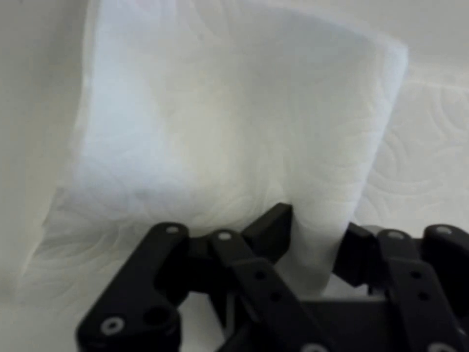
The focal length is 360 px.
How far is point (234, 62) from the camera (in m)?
0.15
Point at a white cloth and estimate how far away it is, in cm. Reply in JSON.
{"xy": [211, 137], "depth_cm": 15.3}
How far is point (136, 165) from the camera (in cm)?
14.8
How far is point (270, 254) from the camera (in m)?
0.14
